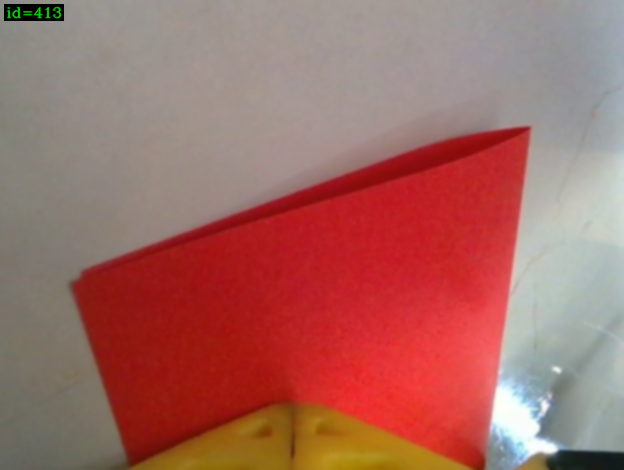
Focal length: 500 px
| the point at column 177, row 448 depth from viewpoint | 7.3 cm |
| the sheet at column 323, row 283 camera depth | 8.9 cm |
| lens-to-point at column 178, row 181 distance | 6.7 cm |
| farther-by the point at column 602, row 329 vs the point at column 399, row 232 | 12.0 cm |
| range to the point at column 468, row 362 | 13.6 cm |
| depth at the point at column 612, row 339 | 23.5 cm |
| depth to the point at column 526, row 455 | 19.3 cm |
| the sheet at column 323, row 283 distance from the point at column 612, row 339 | 20.4 cm |
